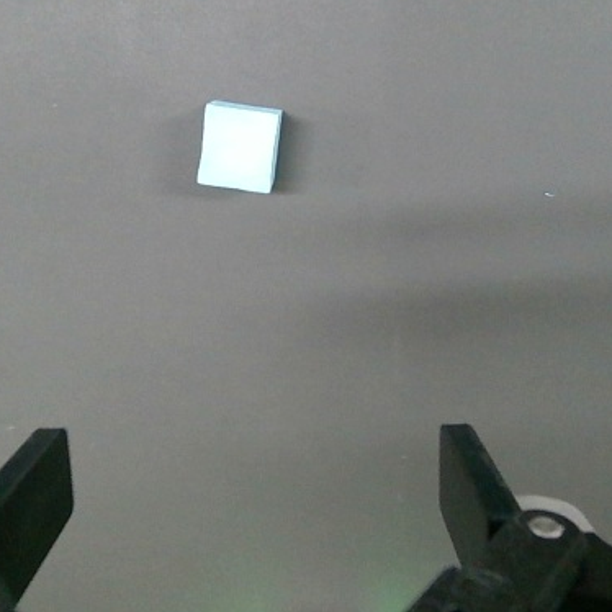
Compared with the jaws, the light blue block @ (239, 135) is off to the left.
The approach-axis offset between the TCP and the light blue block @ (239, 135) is 33.9 cm.
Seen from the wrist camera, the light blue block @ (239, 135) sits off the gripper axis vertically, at 10.5 cm up.
